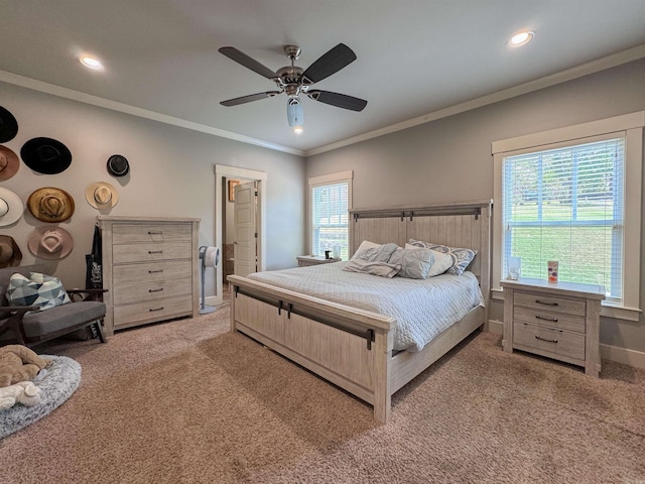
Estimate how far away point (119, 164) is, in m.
3.439
